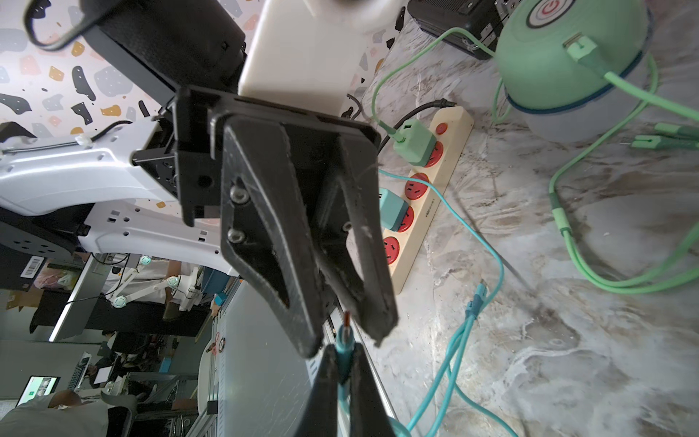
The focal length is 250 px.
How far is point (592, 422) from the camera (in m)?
0.173
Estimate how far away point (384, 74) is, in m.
0.546
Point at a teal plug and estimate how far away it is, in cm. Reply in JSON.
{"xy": [416, 148], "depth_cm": 31.0}
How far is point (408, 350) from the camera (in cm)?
29.4
